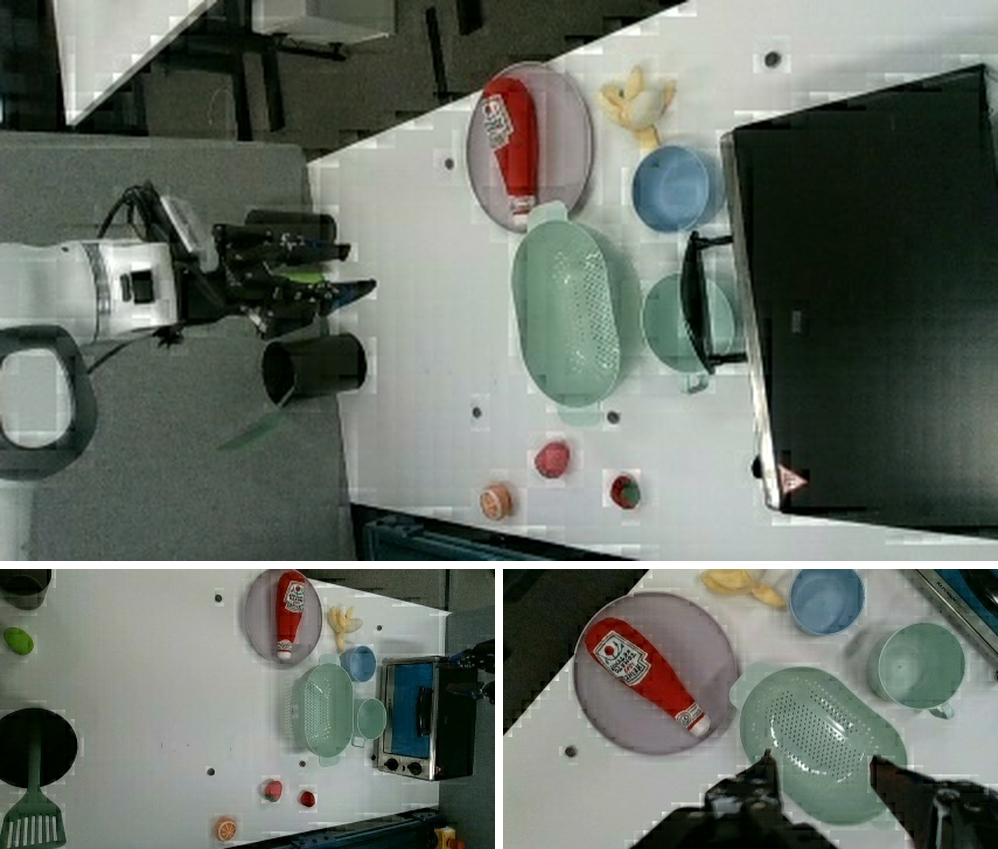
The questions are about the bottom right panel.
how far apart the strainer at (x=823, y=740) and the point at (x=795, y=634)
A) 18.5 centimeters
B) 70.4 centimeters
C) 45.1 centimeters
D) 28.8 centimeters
A)
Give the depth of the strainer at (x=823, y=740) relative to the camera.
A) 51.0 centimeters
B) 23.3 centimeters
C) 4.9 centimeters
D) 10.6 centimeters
A)
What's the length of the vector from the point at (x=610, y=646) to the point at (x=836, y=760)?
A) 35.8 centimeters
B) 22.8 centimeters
A)
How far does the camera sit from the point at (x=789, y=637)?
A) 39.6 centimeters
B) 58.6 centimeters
B)
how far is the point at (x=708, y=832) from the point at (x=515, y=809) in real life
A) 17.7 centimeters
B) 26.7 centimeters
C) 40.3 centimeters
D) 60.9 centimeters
D)
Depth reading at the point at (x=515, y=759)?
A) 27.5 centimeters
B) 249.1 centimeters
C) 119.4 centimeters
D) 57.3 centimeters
D)
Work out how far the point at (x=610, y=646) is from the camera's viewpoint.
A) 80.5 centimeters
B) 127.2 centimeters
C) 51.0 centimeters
C)
